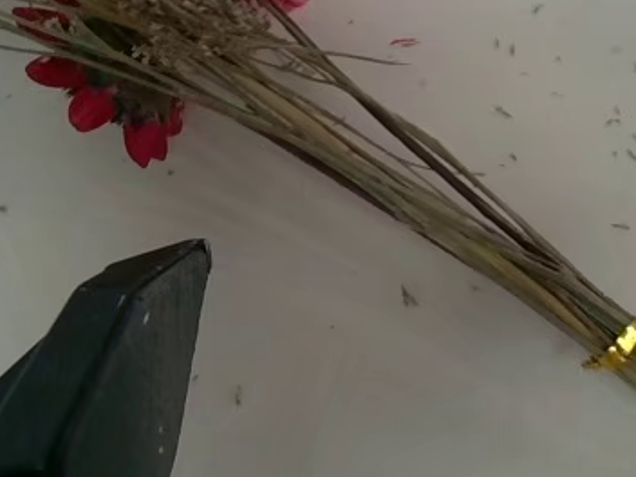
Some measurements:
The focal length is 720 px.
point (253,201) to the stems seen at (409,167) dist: 3.9 centimetres
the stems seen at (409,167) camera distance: 17.4 centimetres
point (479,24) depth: 18.6 centimetres
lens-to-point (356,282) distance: 16.7 centimetres
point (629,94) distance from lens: 17.9 centimetres
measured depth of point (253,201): 17.4 centimetres
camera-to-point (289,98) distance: 15.8 centimetres
